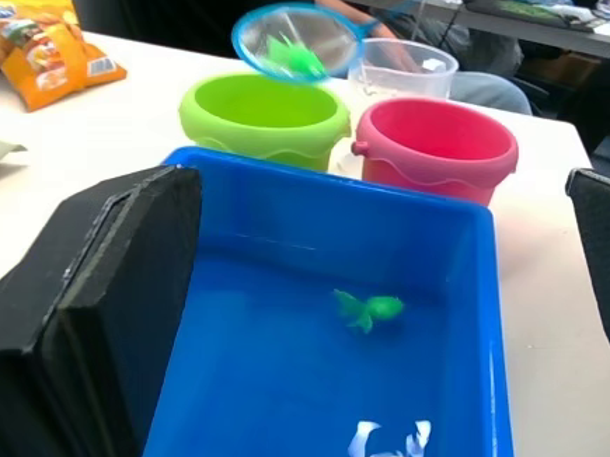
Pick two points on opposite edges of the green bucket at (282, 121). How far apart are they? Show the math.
Physical size ≈ 11.4 cm
Edge pixels: (183, 100), (347, 135)
Size in the image = √((347 − 183)² + (135 − 100)²) = 168 px
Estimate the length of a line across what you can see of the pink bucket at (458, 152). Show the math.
Physical size ≈ 10.9 cm
Edge pixels: (357, 131), (516, 164)
Size in the image = √((516 − 357)² + (164 − 131)²) = 162 px
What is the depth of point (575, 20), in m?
1.166
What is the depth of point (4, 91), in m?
0.574
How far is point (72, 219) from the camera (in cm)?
6.9
